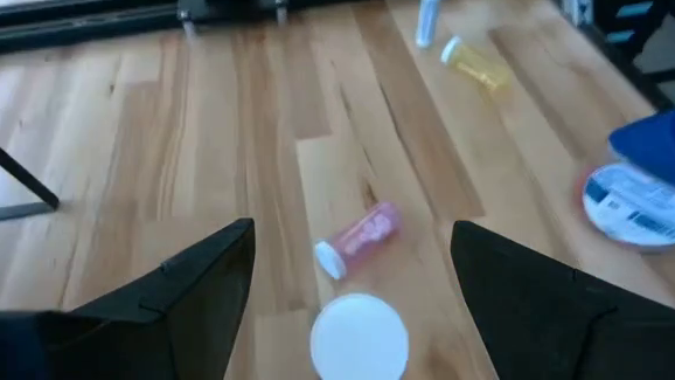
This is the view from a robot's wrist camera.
Q1. Quick sanity check: is the pink bottle at pixel column 357, row 240 closer than 30 centimeters to the end effector tips? Write 1 for yes and 0 for no.
A1. 1

Q2. Up or down, in the image from the gripper's camera, to point the fingers at the white cap at pixel column 359, row 336? Use a full sentence.
A2. To aim directly at the white cap at pixel column 359, row 336, the end effector must shift, in its own camera frame, down.

Q3. How far must the jaws travel forward to reach the level of the white cap at pixel column 359, row 336? A rough figure will do. Use a full sentence.
A3. Along the tool axis, the white cap at pixel column 359, row 336 sits beyond the tool tip by 4 centimeters.

